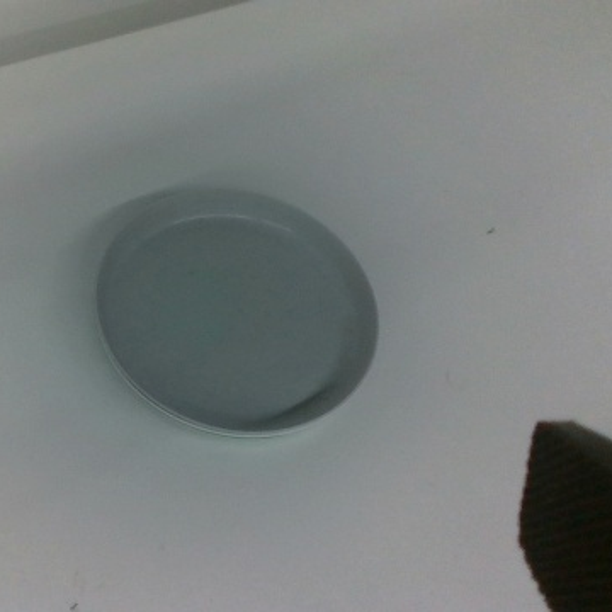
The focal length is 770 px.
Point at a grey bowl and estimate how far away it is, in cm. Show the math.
Location: (238, 303)
Edges: (99, 311), (376, 311)
Span in the image = 376 - 99 = 277 px
Real span: about 18.9 cm
Distance from the camera = focal length * real span / span in the image = 770 * 18.9 / 277 = 52.5 cm
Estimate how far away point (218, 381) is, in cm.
49.5
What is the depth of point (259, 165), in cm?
60.2
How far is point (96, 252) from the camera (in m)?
0.538
